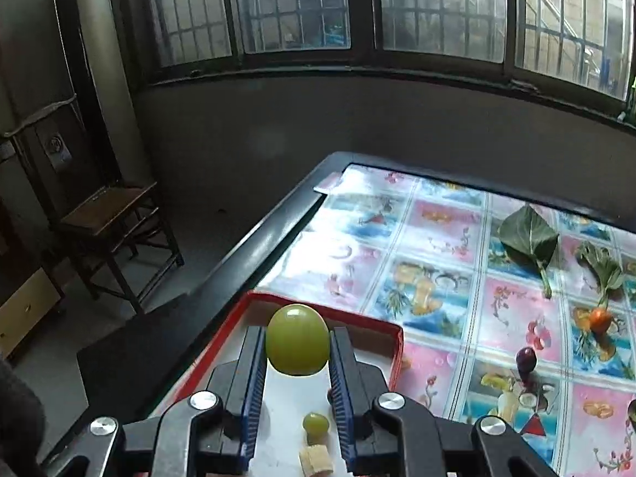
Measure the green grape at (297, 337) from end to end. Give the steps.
Actual size ≈ 2.5 cm
Endpoints: (297, 304), (297, 375)
Size in the image = 375 - 304 = 71 px
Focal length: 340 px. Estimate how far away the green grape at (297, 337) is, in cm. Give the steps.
Depth = focal length × actual size / size in the image = 340 × 2.5 / 71 = 12.0 cm
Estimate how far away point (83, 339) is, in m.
1.339
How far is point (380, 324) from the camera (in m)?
0.374
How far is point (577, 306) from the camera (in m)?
0.371
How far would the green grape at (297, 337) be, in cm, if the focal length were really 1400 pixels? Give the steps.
Depth = focal length × actual size / size in the image = 1400 × 2.5 / 71 = 49.3 cm
